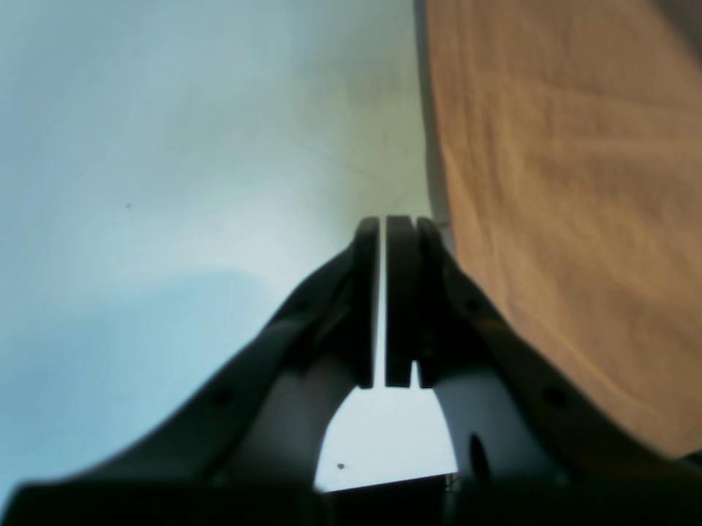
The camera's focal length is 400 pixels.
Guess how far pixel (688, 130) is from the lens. I'd say 17.8 centimetres.
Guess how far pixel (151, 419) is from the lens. I'd say 14.5 centimetres.
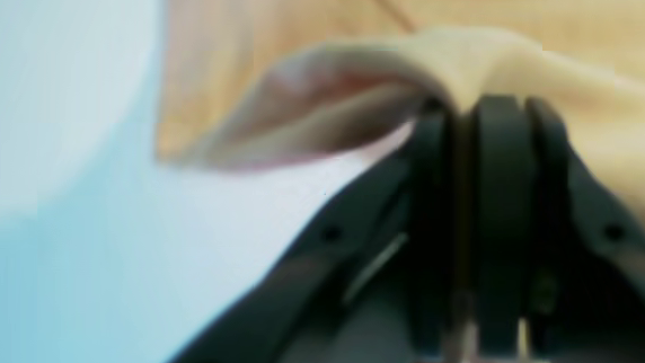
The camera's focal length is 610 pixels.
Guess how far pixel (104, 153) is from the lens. I'd say 23.2 centimetres.
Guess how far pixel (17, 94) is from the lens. I'd say 23.8 centimetres.
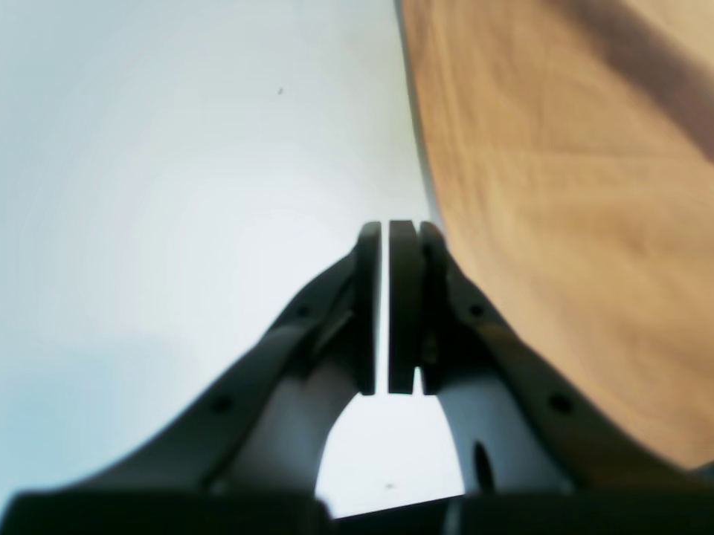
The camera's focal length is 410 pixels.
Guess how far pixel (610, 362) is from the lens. I'd say 19.5 centimetres.
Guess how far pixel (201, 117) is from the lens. I'd say 19.4 centimetres.
